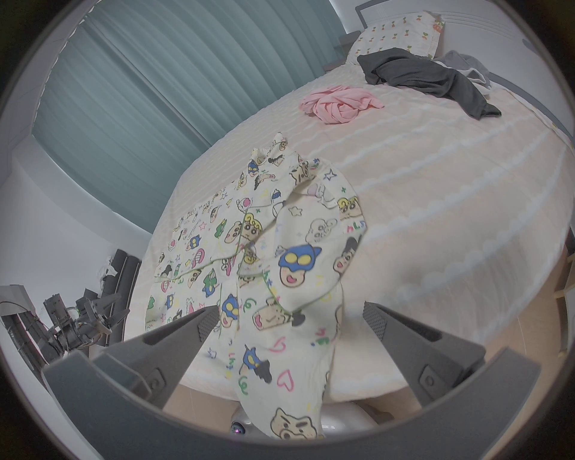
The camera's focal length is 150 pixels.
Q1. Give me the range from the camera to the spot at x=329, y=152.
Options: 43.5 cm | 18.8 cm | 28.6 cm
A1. 28.6 cm

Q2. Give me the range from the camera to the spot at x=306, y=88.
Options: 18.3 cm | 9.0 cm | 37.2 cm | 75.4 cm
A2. 75.4 cm

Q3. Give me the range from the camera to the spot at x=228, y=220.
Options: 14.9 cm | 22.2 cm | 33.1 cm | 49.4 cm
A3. 33.1 cm

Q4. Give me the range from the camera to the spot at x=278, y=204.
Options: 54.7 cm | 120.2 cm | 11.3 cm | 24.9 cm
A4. 24.9 cm

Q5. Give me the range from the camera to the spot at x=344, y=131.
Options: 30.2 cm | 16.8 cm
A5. 30.2 cm

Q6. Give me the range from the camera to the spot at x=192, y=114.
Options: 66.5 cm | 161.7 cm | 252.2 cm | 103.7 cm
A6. 103.7 cm

